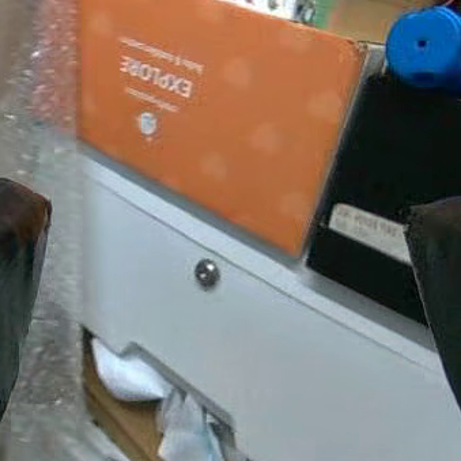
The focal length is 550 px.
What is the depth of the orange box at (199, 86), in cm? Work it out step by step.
Physical size ~ 13.6 cm
Opposite edges: (168, 187), (225, 3)
Apparent size = sqrt((225 - 168)**2 + (187 - 3)**2) = 193 px
Distance = focal length * physical size / apparent size = 550 * 13.6 / 193 = 38.8 cm
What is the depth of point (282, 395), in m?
0.395
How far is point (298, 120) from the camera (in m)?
0.335
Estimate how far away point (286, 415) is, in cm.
39.6
